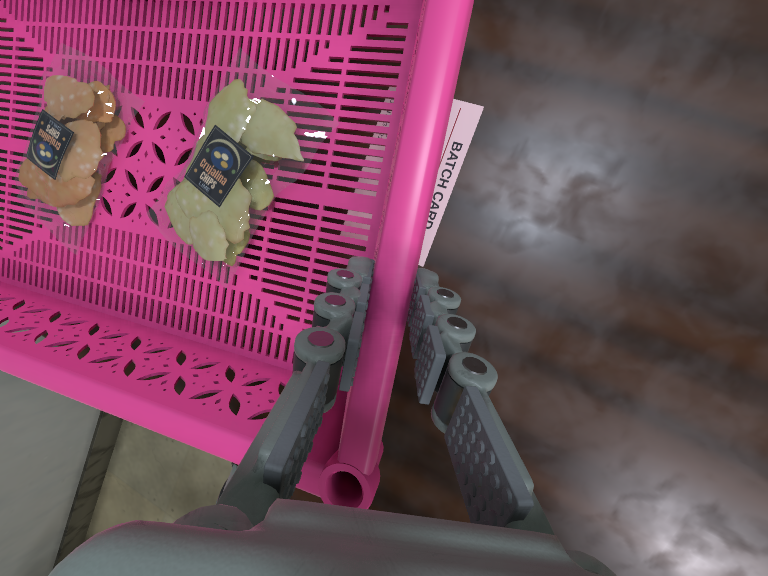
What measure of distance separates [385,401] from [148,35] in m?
0.303

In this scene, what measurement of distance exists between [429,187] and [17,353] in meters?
0.284

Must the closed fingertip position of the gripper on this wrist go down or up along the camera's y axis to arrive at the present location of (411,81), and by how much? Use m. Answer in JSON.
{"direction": "up", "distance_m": 0.094}

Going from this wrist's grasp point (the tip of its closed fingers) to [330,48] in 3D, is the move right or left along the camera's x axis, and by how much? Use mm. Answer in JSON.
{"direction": "left", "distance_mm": 36}

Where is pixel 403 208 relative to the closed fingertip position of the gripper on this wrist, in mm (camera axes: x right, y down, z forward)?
(6, -40, -12)

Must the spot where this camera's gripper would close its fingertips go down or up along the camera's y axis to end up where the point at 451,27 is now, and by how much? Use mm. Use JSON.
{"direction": "up", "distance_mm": 112}

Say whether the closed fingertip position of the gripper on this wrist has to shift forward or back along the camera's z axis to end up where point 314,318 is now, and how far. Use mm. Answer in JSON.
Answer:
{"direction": "back", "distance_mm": 37}

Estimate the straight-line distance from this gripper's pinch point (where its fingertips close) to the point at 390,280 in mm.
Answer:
12

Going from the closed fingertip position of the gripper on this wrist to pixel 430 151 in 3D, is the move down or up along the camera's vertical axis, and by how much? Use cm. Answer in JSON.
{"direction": "up", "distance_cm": 6.4}

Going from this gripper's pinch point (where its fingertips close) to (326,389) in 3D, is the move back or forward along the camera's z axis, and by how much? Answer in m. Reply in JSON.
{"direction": "back", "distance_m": 0.065}

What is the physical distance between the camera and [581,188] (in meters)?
0.222

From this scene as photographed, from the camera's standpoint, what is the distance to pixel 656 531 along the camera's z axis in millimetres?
225

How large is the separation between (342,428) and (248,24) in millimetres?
263

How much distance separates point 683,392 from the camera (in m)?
0.216

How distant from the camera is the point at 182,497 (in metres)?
1.313

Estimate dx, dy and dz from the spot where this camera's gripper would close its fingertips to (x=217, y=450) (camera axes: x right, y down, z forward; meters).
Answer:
(-0.094, 0.084, 0.021)

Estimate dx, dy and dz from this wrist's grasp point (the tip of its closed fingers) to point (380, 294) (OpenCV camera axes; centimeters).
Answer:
(-0.5, -0.2, -0.7)

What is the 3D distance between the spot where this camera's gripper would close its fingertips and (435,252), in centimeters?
11.1

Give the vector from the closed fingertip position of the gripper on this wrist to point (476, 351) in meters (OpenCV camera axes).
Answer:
(0.070, 0.045, 0.097)

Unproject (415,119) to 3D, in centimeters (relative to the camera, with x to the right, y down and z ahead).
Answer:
(1.4, -7.2, 13.4)
